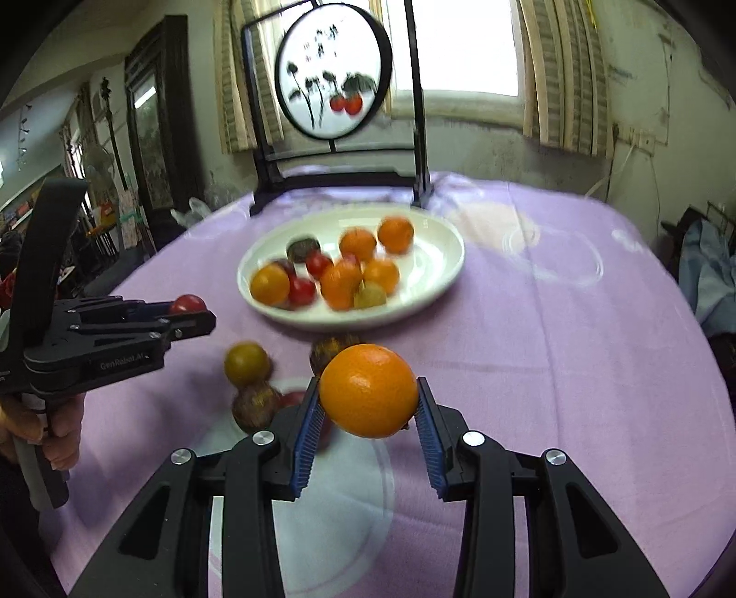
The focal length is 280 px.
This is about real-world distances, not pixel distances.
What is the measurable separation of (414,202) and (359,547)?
0.45m

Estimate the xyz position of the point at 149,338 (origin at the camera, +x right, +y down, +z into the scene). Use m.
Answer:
(-0.110, 0.013, 0.110)

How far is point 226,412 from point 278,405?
0.189 ft

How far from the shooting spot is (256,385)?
0.20m

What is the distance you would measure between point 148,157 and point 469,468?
6.543 feet

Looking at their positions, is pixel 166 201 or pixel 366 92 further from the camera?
pixel 166 201

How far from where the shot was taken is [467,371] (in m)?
0.21

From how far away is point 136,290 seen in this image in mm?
355

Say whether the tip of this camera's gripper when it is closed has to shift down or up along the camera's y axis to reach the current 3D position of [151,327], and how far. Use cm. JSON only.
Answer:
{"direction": "up", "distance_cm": 2.9}

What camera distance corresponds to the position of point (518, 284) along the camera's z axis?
28.2 cm

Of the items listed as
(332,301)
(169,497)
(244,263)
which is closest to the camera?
(169,497)

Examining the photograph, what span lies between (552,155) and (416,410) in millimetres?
1132

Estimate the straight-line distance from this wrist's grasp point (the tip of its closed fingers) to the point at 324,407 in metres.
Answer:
0.03

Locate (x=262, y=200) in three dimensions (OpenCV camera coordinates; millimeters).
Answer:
(-235, -247, 556)

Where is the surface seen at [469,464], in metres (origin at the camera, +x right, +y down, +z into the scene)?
(0.028, 0.042, 0.068)

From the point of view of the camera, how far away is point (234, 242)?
0.43 meters

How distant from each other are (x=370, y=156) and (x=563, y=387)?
113.8 cm

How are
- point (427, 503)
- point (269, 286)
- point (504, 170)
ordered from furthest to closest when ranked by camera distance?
point (504, 170) → point (269, 286) → point (427, 503)

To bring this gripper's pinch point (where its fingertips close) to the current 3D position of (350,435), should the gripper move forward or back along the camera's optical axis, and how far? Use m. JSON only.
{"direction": "forward", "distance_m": 0.052}

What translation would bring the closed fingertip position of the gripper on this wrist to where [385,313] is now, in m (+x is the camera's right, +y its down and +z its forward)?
(0.011, -0.036, 0.091)

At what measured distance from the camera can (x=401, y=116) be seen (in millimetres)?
904

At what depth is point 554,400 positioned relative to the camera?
0.18 meters

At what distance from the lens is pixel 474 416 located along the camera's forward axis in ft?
0.59

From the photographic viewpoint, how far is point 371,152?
17.94 inches

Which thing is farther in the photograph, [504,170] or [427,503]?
[504,170]

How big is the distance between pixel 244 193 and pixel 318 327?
1.47 meters

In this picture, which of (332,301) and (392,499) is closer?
(392,499)
